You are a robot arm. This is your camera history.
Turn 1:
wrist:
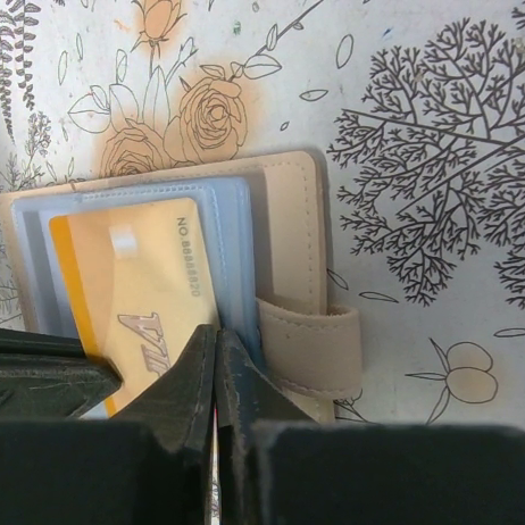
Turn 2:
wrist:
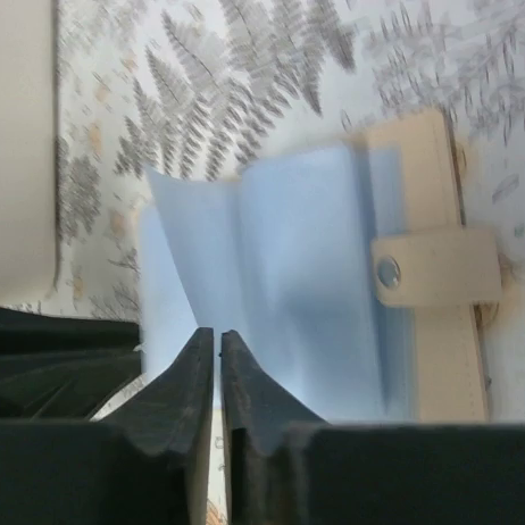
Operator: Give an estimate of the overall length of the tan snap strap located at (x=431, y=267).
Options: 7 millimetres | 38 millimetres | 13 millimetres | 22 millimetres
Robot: 38 millimetres
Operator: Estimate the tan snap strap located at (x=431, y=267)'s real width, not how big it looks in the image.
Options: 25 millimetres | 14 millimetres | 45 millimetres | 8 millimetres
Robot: 25 millimetres
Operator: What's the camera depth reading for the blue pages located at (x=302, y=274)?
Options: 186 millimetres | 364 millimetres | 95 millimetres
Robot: 186 millimetres
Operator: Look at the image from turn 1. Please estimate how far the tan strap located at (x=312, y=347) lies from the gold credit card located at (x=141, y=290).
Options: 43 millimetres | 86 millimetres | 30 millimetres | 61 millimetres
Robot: 61 millimetres
